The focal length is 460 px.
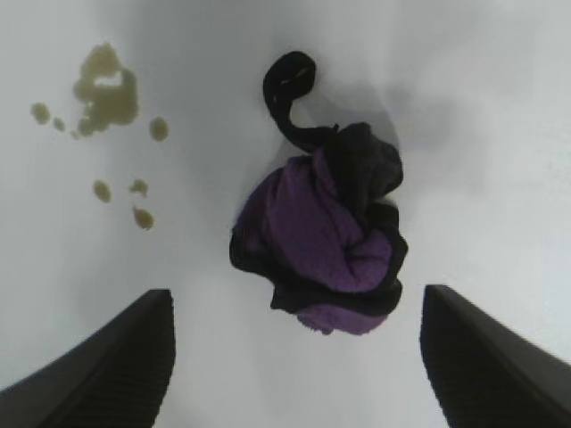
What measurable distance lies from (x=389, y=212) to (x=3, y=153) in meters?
0.22

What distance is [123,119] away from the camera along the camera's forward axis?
0.23 meters

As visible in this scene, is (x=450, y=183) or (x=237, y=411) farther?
(x=237, y=411)

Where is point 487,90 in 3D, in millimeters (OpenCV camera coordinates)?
(76, -43, 176)

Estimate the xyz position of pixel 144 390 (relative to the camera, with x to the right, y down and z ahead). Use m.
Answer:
(-0.031, 0.041, 0.101)

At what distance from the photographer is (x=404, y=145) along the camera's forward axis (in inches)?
7.50

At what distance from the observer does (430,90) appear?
0.18m

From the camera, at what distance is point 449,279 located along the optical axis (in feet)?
0.65

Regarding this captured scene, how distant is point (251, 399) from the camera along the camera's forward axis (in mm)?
244

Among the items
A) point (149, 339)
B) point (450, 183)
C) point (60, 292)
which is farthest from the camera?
point (60, 292)

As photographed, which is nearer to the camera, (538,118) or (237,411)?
(538,118)

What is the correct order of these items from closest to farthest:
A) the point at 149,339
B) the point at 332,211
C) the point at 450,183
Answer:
the point at 149,339 < the point at 332,211 < the point at 450,183

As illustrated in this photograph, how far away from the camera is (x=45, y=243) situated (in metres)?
0.27

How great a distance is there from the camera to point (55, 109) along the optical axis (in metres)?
0.24

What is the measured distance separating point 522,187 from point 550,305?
5.1 cm

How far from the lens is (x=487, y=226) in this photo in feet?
0.62

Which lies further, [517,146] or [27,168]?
[27,168]

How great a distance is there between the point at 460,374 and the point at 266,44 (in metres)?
0.15

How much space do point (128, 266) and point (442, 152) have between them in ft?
0.56

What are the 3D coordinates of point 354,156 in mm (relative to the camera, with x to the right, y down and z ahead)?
(23, -16, 158)

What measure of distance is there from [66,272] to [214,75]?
147mm

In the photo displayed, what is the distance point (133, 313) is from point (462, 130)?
5.56 inches

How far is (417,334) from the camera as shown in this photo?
0.21 m
